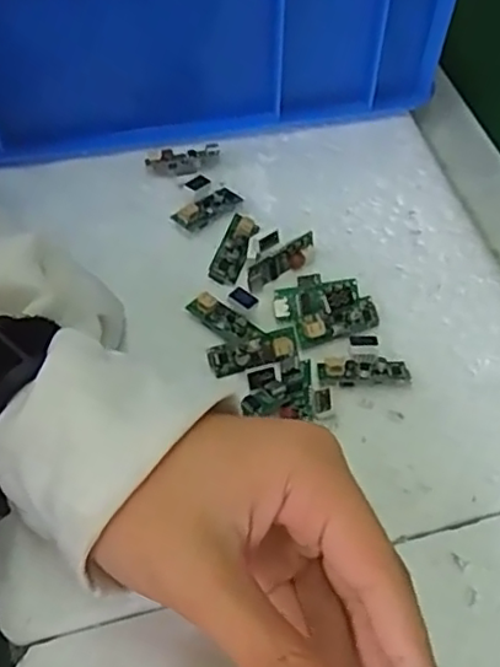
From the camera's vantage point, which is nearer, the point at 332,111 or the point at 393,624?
the point at 393,624

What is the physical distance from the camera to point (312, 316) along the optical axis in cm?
31.8

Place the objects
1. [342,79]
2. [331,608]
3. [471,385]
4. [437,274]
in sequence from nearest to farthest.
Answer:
1. [331,608]
2. [471,385]
3. [437,274]
4. [342,79]

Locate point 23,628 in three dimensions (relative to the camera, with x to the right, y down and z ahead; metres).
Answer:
(-0.084, 0.110, 0.258)

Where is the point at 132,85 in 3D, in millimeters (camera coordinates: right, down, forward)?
(-60, -125, 366)

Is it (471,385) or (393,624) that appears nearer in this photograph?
(393,624)

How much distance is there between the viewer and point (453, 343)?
12.63 inches

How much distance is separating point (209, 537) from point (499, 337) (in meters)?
0.182

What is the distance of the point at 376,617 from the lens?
19.7 cm

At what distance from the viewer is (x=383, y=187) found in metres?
0.373

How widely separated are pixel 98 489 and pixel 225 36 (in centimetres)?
23.9

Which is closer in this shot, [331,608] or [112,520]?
[112,520]

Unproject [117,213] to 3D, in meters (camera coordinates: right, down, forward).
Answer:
(-0.066, -0.060, 0.357)

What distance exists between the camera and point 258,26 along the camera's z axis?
1.150 ft

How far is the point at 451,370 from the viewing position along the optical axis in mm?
315

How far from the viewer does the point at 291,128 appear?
1.294 feet

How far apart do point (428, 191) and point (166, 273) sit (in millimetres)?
143

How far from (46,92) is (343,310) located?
0.184 m

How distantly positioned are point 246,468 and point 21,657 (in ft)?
0.400

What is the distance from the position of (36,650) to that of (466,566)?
0.539ft

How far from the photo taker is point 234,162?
0.381 metres

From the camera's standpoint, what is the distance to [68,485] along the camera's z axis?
0.692ft

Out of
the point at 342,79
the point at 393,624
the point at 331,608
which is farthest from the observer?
the point at 342,79
